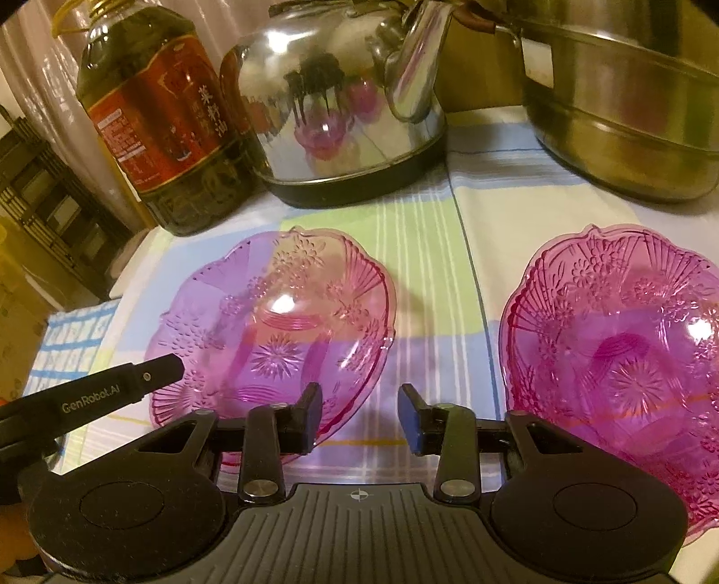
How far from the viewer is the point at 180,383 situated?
212 millimetres

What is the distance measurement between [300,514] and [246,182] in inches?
15.67

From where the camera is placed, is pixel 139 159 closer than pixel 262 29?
No

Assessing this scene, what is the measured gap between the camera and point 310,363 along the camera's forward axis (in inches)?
8.89

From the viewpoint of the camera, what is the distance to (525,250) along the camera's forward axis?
0.231 m

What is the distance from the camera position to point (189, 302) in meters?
0.248

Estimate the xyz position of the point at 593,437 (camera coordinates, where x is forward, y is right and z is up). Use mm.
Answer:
(135, 125, -67)

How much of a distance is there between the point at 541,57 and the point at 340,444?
13.46 inches

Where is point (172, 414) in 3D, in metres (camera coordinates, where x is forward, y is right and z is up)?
(0.185, -0.119, -0.067)

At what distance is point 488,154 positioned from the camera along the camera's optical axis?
315mm

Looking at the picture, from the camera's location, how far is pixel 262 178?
335mm

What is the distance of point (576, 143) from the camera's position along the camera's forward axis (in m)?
0.230

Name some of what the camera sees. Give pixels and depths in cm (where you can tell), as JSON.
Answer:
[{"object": "oil bottle", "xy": [166, 130], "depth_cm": 27.0}, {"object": "steel steamer pot", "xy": [629, 112]}, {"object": "steel kettle", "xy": [341, 99], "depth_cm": 24.8}]

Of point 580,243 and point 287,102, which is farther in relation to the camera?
point 287,102

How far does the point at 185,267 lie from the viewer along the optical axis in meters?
0.340

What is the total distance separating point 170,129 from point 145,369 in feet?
0.863

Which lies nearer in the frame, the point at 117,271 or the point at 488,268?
the point at 488,268

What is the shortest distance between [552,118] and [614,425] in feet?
0.869
